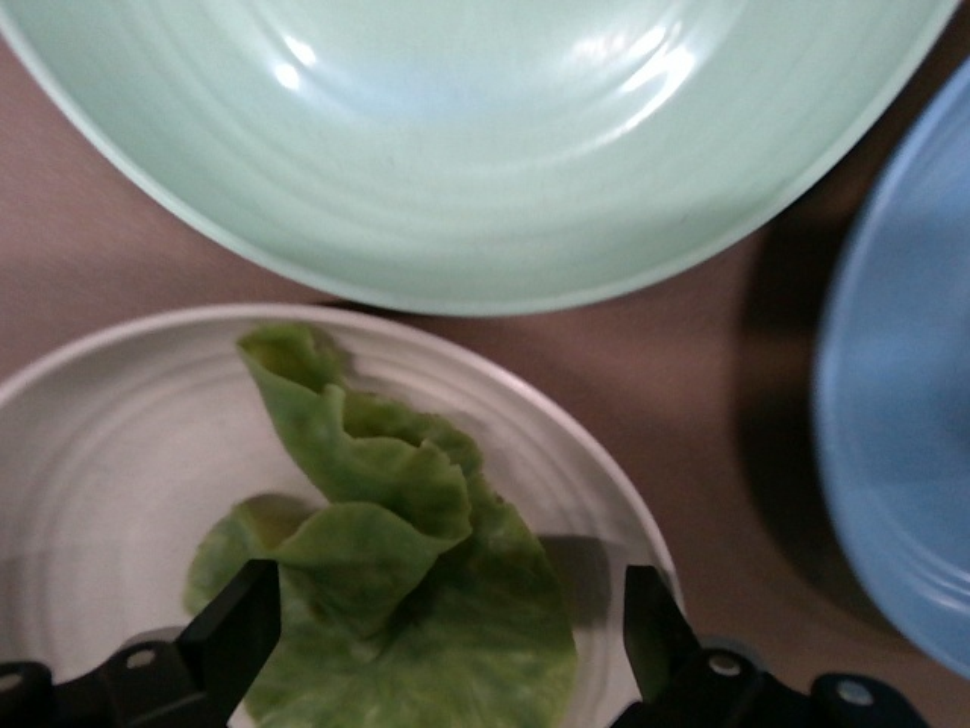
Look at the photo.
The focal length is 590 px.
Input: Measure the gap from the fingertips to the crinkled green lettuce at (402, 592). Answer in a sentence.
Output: The crinkled green lettuce at (402, 592) sits 2.3 centimetres from the gripper's fingertips.
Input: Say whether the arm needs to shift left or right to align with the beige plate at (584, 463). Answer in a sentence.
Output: With respect to the fingers, the beige plate at (584, 463) is located on the right.
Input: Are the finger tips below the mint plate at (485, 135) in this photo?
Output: Yes.
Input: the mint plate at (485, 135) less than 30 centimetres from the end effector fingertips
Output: yes
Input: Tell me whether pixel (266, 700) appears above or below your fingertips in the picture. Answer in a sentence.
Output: In the picture, pixel (266, 700) is below the fingertips.
